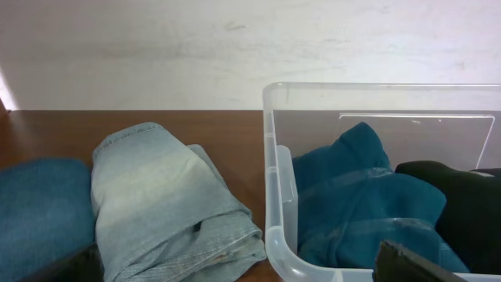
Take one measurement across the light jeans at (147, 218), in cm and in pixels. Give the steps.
Actual span ≈ 14.9 cm
Edges: (96, 226), (243, 205)
Span in the image = sqrt((243 - 96)^2 + (226 - 205)^2) = 148 px
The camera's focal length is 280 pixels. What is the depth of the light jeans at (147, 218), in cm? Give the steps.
Distance = focal length * actual span / span in the image = 280 * 14.9 / 148 = 28.2 cm
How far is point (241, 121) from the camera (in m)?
0.576
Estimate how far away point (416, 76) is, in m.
0.573
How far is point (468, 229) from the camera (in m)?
0.239
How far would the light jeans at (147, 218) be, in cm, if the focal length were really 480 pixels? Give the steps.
Distance = focal length * actual span / span in the image = 480 * 14.9 / 148 = 48.3 cm
